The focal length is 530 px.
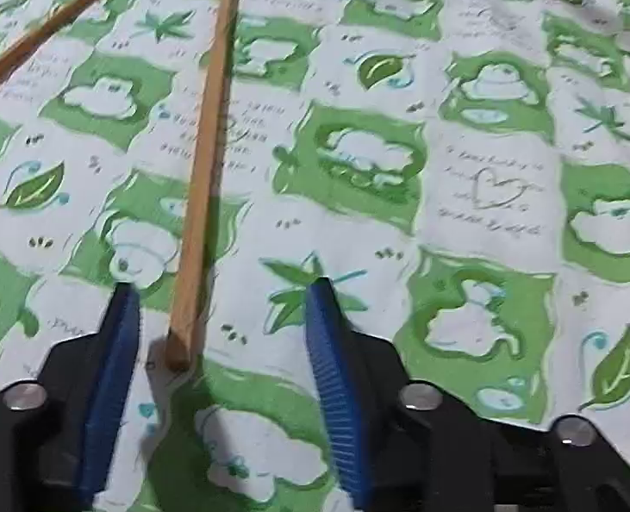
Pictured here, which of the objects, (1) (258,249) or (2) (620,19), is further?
(2) (620,19)

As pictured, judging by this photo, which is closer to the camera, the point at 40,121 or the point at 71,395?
the point at 71,395

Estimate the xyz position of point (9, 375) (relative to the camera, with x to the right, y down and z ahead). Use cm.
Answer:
(-8.0, 3.5, 12.3)

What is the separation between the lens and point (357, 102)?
0.595ft

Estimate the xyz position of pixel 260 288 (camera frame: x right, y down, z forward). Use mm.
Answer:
(-14, 9, 143)

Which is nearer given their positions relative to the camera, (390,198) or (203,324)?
(203,324)

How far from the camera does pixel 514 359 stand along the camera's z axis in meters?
0.132

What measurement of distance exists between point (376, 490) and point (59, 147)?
0.154 meters

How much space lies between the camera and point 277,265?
0.147 m

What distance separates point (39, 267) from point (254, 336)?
6.7cm

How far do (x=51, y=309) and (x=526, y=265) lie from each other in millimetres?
135

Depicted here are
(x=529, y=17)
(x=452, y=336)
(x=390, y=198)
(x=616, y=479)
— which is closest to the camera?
(x=616, y=479)

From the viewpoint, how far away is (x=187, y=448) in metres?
0.119

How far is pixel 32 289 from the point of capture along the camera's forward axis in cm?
13.8

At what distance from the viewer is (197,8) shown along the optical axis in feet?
0.698

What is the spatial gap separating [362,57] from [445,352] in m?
0.119

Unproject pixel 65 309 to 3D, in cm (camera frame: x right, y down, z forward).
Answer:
(-6.8, 1.7, 13.6)

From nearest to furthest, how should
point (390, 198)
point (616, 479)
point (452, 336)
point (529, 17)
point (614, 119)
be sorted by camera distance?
point (616, 479) → point (452, 336) → point (390, 198) → point (614, 119) → point (529, 17)

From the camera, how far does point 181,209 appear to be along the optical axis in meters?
0.156

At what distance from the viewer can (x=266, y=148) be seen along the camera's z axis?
0.169 m

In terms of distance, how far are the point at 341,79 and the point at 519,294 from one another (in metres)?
0.100

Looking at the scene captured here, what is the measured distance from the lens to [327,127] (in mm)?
175

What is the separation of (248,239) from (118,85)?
3.45 inches
